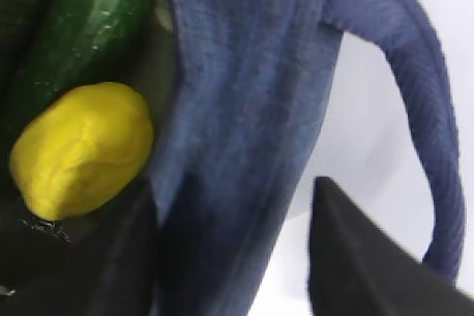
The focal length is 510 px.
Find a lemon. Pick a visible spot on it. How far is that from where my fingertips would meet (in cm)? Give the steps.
Where the fingertips would meet: at (229, 213), depth ≈ 12.1 cm
Lemon: at (85, 146), depth ≈ 18.4 cm
Ahead = object depth - fingertip depth = 18.4 - 12.1 = 6.3 cm
Right of the fingertips ≈ -5.3 cm
Down from the fingertips ≈ -1.1 cm
Straight-line distance = √(ahead² + right² + down²) = √(6.3² + (-5.3)² + (-1.1)²) = 8.3 cm
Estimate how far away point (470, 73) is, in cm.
22.6
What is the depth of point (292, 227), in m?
0.264
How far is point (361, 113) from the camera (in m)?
0.249
